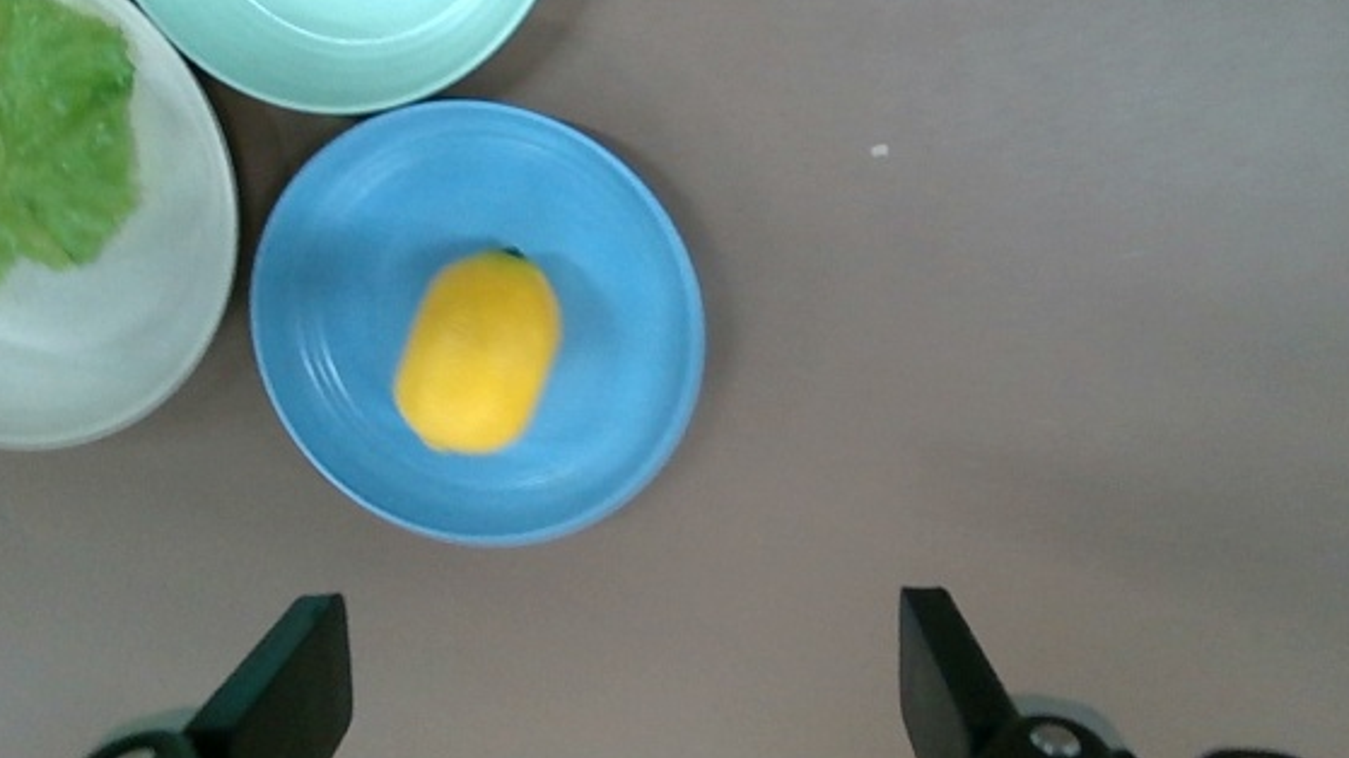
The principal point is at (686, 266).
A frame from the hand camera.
Prompt: What is the camera-relative position of the lemon, in cm, with the axes x right, y down, z forward?
Response: -7.8, 2.7, 36.1

